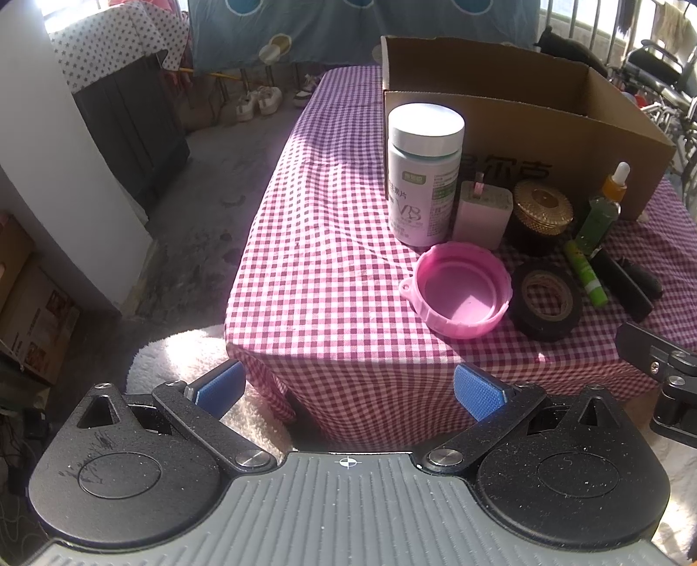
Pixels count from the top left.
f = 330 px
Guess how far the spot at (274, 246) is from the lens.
approx. 10.2 inches
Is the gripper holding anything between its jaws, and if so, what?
No, it's holding nothing
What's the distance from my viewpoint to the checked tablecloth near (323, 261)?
approx. 9.8 inches
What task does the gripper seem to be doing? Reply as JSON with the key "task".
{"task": "approaching a table with small items on it, perhaps to pick one up"}
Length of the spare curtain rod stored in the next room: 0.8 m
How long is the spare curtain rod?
0.8 m
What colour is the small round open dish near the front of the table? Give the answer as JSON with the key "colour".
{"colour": "pink"}
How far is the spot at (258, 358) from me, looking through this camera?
approx. 8.4 inches
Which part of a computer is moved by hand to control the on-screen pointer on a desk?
The mouse
